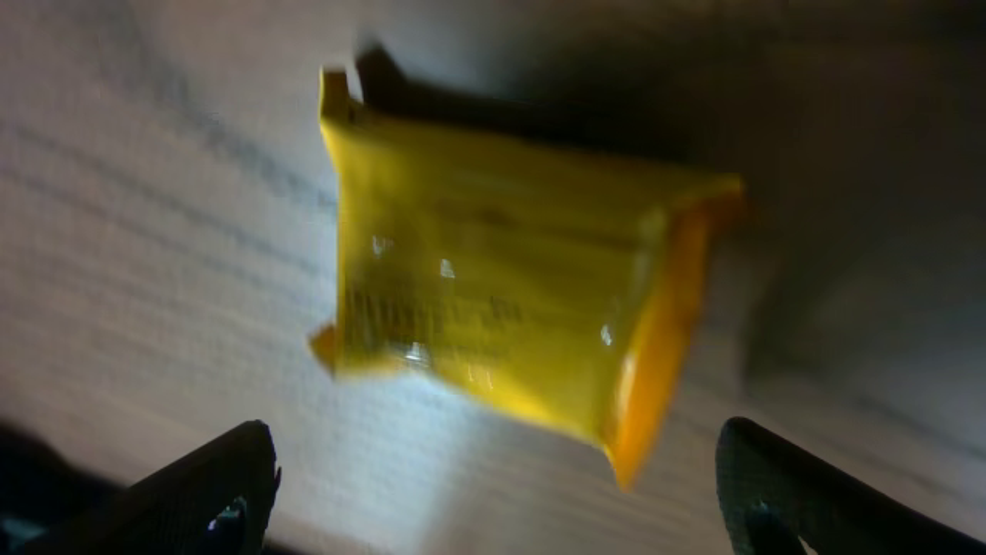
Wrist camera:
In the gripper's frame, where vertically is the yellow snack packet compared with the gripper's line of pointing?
Approximately 1.7 inches up.
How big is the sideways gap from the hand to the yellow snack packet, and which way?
0.2 inches right, approximately.
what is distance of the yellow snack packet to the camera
Close to 3.0 inches.
